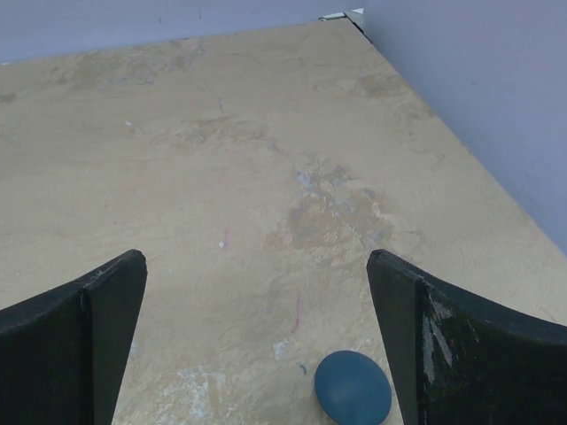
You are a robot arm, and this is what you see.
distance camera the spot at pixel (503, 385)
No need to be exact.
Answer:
7cm
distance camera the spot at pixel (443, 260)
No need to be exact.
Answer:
27cm
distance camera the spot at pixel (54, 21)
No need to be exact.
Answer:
42cm
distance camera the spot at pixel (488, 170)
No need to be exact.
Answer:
36cm
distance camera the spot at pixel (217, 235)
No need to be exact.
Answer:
27cm
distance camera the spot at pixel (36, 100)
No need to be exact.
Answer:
36cm
